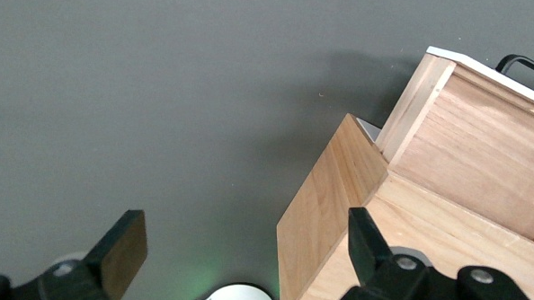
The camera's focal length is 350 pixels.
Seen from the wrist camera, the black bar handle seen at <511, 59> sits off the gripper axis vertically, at 8.8 cm up.
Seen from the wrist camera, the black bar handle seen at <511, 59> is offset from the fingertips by 30.0 cm to the right.
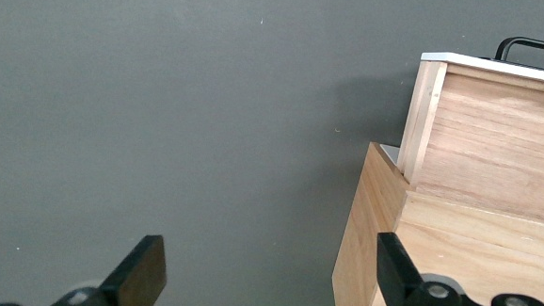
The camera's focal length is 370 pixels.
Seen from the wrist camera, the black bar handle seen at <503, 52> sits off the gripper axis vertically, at 11.7 cm up.
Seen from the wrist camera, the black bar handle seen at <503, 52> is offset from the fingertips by 24.5 cm to the right.
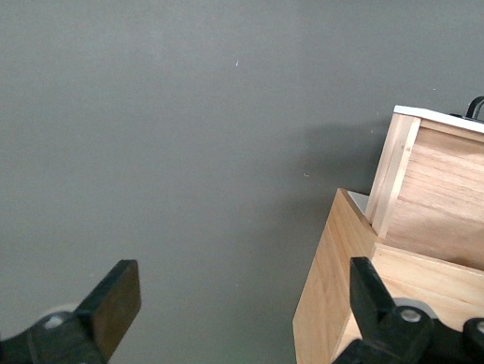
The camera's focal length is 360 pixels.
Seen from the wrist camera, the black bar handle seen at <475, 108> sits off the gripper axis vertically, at 8.3 cm up.
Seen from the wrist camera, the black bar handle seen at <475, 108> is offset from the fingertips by 24.9 cm to the right.
